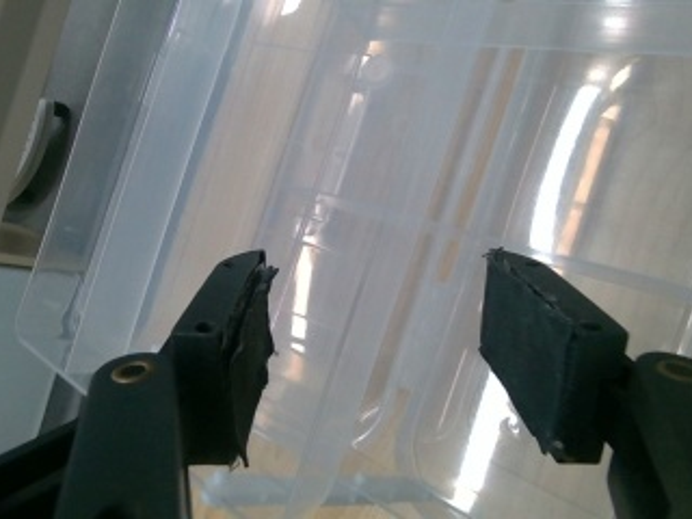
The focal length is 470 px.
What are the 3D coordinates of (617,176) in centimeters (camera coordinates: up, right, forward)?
(4.8, 15.7, 27.6)

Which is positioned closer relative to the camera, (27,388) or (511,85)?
(511,85)

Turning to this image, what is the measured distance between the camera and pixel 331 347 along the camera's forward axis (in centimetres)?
34.4

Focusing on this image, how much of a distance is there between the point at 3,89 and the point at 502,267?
1.347 m

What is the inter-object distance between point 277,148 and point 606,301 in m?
0.270

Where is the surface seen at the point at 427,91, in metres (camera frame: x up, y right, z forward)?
(0.121, 0.058, 0.340)

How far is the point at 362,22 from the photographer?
0.376 m

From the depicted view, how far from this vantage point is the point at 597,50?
0.290m

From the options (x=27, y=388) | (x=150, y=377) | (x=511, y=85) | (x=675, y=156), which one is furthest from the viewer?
(x=27, y=388)

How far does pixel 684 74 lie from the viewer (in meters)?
0.268

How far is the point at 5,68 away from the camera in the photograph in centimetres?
106.2

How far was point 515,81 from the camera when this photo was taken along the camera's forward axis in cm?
31.2

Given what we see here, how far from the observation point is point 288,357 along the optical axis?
0.360 meters

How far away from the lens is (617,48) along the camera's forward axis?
11.26 inches

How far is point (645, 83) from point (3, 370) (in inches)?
58.05

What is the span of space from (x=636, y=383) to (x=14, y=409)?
156.5 cm

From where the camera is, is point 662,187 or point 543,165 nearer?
point 662,187
